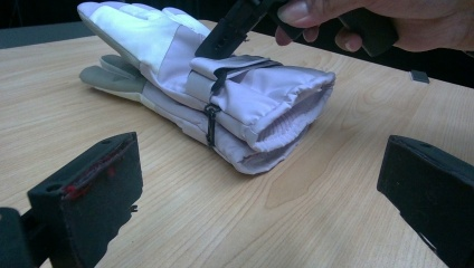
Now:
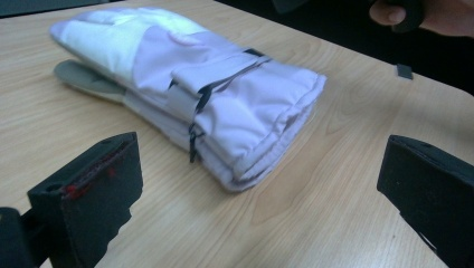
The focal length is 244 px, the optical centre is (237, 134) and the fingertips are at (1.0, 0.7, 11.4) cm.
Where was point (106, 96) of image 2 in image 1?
[125, 95]
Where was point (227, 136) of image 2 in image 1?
[240, 106]
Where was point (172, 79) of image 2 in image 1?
[192, 68]
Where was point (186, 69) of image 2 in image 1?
[203, 59]
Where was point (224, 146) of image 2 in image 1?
[237, 115]
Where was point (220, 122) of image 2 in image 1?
[234, 96]
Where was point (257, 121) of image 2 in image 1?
[269, 98]
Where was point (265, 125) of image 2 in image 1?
[277, 99]
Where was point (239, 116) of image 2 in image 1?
[252, 94]
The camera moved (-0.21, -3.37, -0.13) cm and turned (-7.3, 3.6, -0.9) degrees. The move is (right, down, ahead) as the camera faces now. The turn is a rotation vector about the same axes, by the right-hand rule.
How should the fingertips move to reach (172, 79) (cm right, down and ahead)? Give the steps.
Match in image 1: (192, 68)
Lens distortion: small
Without the rotation = (192, 68) rotated by (7.3, -3.6, 0.9) degrees = (175, 31)
Parallax in y = 31 - 79 = -48 px
Pixels from centre = 31 - 134 = -103 px
Depth = (focal length * move down - pixels from centre * move ahead) / parallax = (244 * (-3.37) - (-103) * (-0.13)) / (-48) = (-822.28 - 13.39) / (-48) = -835.67 / (-48) = 17.4 cm
Right of the camera = (x - centre x) * depth / focal length = (172 - 237) * 17.4 / 244 = -4.6 cm
Down from the camera = (y - centre y) * depth / focal length = (79 - 134) * 17.4 / 244 = -3.9 cm
From the fingertips = (right, down, depth) - fingertips = (-4.6, -3.9, 17.4) - (1.0, 0.7, 11.4) = (-5.6, -4.6, 6.0) cm
Is that point where the fingertips would close? no
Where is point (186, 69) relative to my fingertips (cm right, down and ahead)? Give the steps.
Match in image 1: (203, 59)
Lens distortion: small
Without the rotation = (203, 59) rotated by (7.3, -3.6, 0.9) degrees = (187, 22)
Parallax in y = 22 - 69 = -47 px
Pixels from centre = 22 - 134 = -112 px
Depth = (focal length * move down - pixels from centre * move ahead) / parallax = (244 * (-3.37) - (-112) * (-0.13)) / (-47) = (-822.28 - 14.56) / (-47) = -836.84 / (-47) = 17.8 cm
Right of the camera = (x - centre x) * depth / focal length = (186 - 237) * 17.8 / 244 = -3.7 cm
Down from the camera = (y - centre y) * depth / focal length = (69 - 134) * 17.8 / 244 = -4.7 cm
From the fingertips = (right, down, depth) - fingertips = (-3.7, -4.7, 17.8) - (1.0, 0.7, 11.4) = (-4.7, -5.4, 6.4) cm
Is that point where the fingertips would close? no
